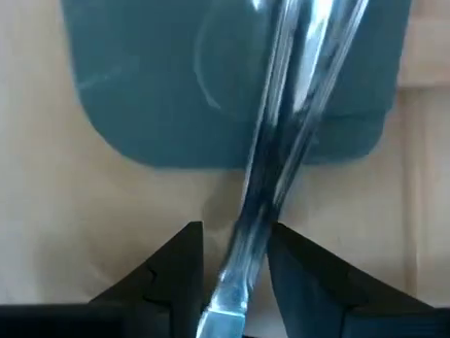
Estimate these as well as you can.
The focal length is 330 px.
### left or right of the gripper, the grey spatula blade at (143, 83)? Answer in JSON.
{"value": "left"}

### Quick one: in the hand's frame, is the grey spatula blade at (143, 83) up or down from the tool line, and how far? In millimeters, please. Answer in JSON. Count up as positive.
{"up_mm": 48}

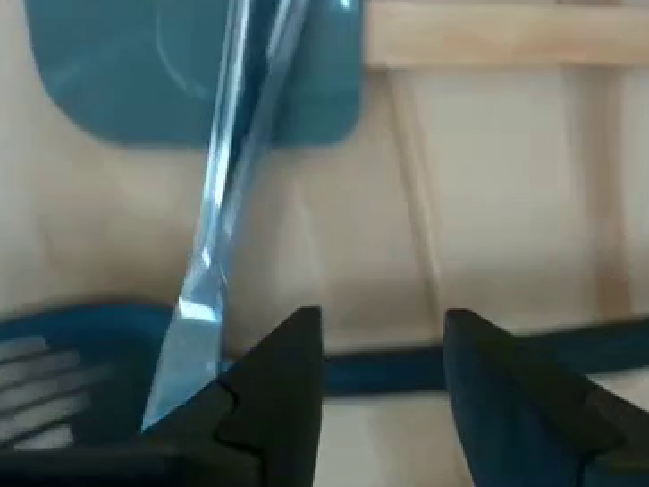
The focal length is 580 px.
### left or right of the gripper, the grey spatula at (186, 29)? Answer in JSON.
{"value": "left"}

### Quick one: in the hand's frame, is the grey spatula at (186, 29) up or down from the tool line, and how far? In millimeters, please. Answer in JSON. Positive means up.
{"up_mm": 53}

